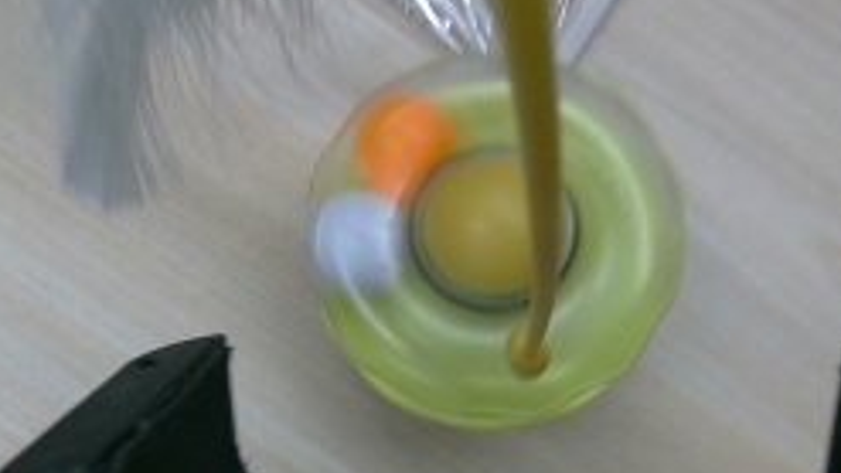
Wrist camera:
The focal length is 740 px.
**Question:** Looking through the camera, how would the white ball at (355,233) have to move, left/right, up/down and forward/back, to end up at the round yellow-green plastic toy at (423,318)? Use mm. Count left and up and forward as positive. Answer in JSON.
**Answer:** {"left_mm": -15, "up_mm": -19, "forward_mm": -1}

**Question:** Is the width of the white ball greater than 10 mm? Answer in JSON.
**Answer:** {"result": true}

